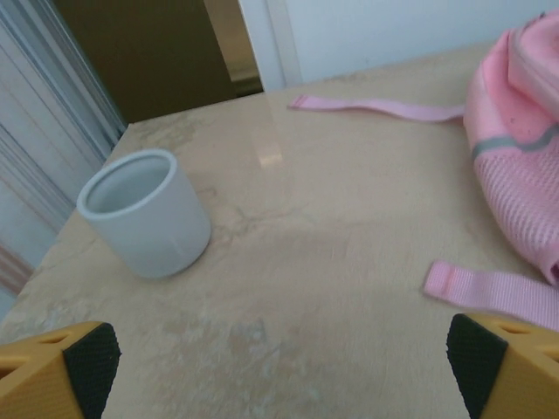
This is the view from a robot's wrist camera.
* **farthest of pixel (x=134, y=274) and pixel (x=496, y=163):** pixel (x=134, y=274)
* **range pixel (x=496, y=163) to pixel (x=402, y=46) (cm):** 32.6
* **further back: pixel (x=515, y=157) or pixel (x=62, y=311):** pixel (x=62, y=311)
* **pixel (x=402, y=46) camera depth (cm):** 46.8
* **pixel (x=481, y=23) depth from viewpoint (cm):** 44.4
